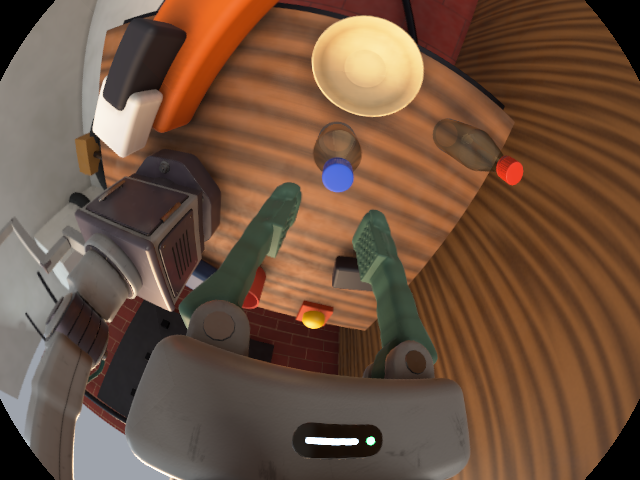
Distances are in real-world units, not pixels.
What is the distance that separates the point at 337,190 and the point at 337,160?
0.027m

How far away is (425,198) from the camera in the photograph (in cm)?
37.4

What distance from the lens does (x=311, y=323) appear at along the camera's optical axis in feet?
1.886

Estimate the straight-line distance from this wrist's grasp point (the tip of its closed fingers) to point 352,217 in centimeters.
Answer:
28.7

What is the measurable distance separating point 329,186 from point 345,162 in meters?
0.026

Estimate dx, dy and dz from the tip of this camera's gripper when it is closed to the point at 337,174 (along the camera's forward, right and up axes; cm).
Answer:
(4.4, 0.9, 4.2)

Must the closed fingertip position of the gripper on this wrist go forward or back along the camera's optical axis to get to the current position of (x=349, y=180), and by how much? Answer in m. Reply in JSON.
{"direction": "forward", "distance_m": 0.047}

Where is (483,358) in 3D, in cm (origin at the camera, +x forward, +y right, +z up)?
(36.0, 39.8, -28.8)

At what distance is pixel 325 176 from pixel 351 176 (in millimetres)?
23

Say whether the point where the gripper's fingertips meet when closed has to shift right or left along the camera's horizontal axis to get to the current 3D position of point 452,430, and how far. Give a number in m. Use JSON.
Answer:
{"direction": "right", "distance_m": 0.029}

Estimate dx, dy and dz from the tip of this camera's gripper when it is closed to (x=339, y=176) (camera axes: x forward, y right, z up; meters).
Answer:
(0.045, 0.011, 0.040)

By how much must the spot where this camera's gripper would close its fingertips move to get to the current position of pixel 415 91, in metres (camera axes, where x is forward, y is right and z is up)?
(0.087, 0.123, 0.186)

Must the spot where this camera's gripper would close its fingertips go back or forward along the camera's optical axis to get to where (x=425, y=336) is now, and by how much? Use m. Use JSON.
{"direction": "back", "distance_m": 0.062}

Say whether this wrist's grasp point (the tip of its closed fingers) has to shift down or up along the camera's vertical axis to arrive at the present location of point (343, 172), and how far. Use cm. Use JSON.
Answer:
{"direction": "up", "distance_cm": 4.3}

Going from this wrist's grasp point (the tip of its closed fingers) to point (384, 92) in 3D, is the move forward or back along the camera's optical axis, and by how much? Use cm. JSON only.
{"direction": "forward", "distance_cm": 12.2}

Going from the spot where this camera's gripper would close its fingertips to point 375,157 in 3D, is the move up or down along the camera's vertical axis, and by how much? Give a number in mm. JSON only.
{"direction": "up", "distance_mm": 125}

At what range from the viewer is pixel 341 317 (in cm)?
63.8

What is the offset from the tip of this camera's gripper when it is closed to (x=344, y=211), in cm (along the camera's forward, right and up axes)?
(27.3, 4.1, 4.0)

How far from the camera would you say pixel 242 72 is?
255mm

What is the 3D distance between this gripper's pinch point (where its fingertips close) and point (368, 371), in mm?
92
